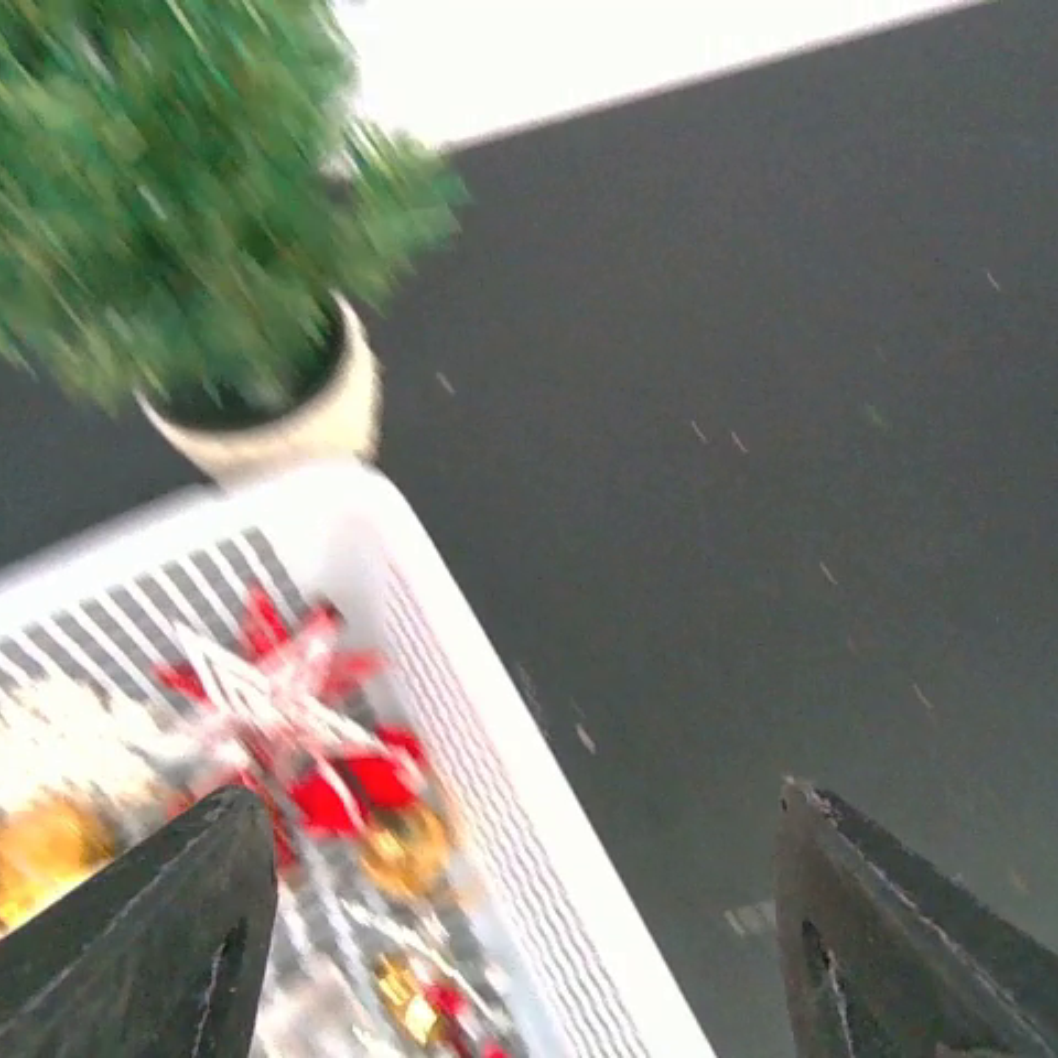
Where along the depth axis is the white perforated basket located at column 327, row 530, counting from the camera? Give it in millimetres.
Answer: 322 mm.
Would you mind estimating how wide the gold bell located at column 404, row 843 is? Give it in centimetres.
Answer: Around 3.4 cm across.
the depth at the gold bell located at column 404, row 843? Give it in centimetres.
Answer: Around 32.4 cm.
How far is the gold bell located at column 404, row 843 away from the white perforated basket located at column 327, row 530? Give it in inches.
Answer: ~4.8 in
